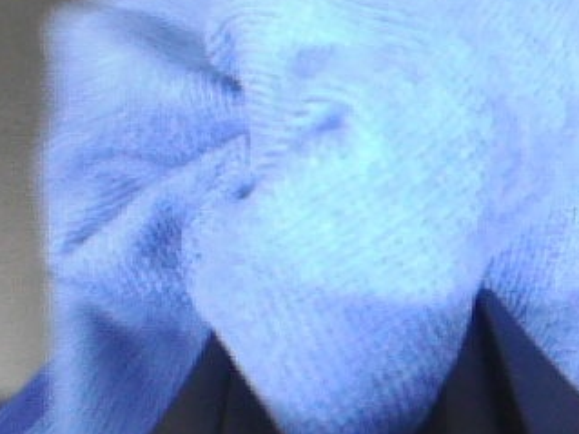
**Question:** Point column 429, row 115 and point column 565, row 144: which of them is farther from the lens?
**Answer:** point column 565, row 144

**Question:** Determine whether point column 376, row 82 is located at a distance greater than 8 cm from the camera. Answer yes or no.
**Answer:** yes

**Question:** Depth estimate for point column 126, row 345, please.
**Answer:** 18.4 cm

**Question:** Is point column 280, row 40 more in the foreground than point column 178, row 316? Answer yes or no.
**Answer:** yes

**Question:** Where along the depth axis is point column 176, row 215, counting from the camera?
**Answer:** 17.0 cm

